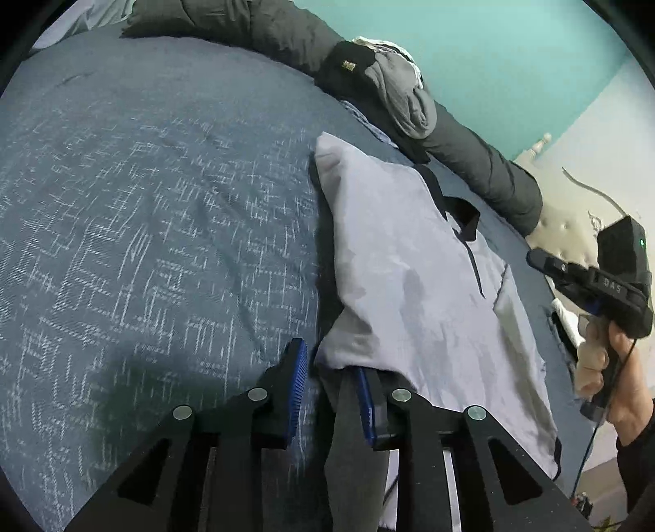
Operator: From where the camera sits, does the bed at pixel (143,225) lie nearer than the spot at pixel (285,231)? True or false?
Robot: True
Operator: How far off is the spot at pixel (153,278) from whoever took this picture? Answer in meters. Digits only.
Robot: 0.101
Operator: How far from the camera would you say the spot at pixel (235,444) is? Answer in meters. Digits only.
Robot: 0.052
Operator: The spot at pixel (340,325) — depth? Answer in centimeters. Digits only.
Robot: 11.5
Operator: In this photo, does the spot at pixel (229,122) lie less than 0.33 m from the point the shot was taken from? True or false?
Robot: True
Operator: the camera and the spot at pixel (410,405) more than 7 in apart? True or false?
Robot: False
